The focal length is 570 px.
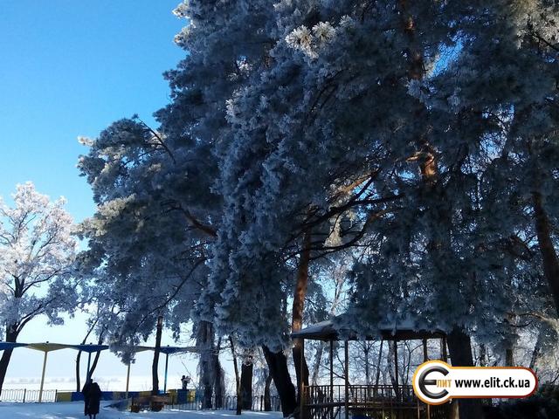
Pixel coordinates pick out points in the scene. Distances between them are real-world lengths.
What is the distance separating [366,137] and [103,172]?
9243 mm

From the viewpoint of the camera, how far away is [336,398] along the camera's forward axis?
18.4 m

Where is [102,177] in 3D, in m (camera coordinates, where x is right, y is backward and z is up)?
(-5.24, -16.77, 0.95)

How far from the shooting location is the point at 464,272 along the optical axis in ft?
31.7

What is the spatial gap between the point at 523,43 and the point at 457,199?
9.39ft

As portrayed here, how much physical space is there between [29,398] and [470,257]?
93.5 ft

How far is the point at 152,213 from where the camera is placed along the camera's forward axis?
47.0 feet

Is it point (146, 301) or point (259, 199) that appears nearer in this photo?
point (259, 199)

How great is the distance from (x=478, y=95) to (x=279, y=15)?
5441 mm

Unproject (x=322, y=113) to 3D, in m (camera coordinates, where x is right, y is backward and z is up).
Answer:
(0.79, -10.36, 1.75)

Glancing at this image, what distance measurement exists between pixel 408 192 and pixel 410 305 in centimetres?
227

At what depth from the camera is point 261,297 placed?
11344 mm

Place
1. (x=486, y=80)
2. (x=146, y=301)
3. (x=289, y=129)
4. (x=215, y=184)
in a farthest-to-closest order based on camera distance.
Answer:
(x=146, y=301) > (x=215, y=184) > (x=289, y=129) > (x=486, y=80)

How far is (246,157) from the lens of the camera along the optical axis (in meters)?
11.4

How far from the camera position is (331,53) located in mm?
9312

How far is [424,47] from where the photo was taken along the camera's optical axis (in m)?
11.1

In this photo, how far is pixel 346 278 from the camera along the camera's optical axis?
1213 centimetres

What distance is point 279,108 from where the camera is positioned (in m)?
10.4

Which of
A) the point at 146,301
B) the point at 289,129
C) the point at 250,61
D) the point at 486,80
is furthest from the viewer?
the point at 146,301

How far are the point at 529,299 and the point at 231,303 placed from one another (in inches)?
330

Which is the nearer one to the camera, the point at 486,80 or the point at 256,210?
the point at 486,80

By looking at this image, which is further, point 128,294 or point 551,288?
point 128,294

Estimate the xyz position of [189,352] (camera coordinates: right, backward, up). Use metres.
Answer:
(-5.01, -31.34, -7.91)
